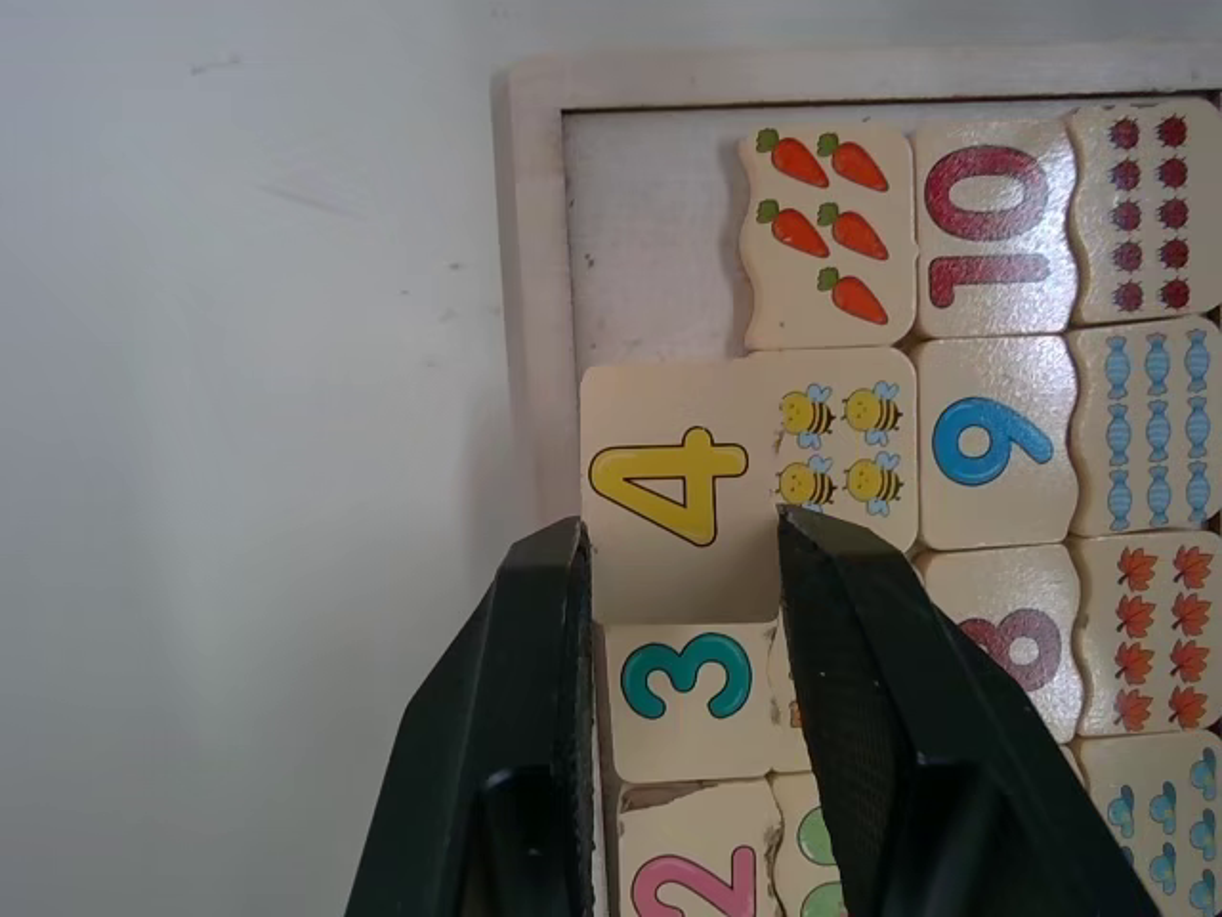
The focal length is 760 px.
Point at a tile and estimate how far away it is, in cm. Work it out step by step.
Location: (995, 180)
Endpoints: (993, 123), (998, 335)
Span in pixels = sqrt((998 - 993)^2 + (335 - 123)^2) = 212 px
Physical span ≈ 3.5 cm
Distance from the camera = focal length * physical span / span in pixels = 760 * 3.5 / 212 = 12.5 cm
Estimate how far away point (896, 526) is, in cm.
12.6
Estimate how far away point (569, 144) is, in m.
0.123
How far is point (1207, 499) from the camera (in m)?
0.131
